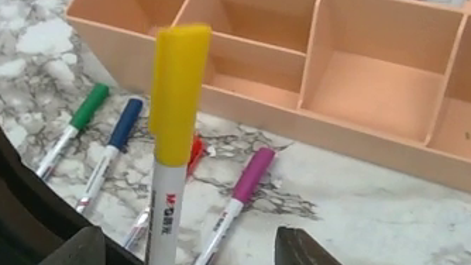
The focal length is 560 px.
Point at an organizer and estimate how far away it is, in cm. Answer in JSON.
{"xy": [468, 97], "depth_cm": 35.6}
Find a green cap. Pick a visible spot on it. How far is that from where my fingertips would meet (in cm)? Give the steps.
Where the fingertips would meet: pixel (190, 238), depth ≈ 14.9 cm
Green cap: pixel (92, 103), depth ≈ 43.5 cm
Forward = object depth − fingertip depth = 43.5 − 14.9 = 28.6 cm
Right of the fingertips ≈ -9.0 cm
Down from the fingertips ≈ -7.1 cm
Straight-line distance = √(forward² + right² + down²) = √(28.6² + (-9.0)² + (-7.1)²) = 30.8 cm
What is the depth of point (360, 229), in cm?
35.0
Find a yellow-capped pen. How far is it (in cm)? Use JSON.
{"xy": [182, 47], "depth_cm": 14.6}
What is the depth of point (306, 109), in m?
0.360
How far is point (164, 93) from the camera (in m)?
0.153
